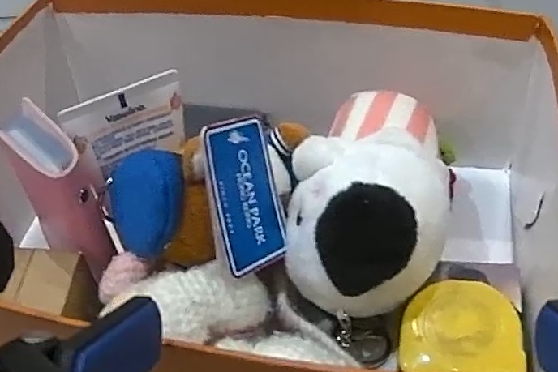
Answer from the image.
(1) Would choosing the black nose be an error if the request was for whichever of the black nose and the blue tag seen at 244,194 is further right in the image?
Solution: No.
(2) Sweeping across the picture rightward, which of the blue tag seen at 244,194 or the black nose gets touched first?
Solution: The blue tag.
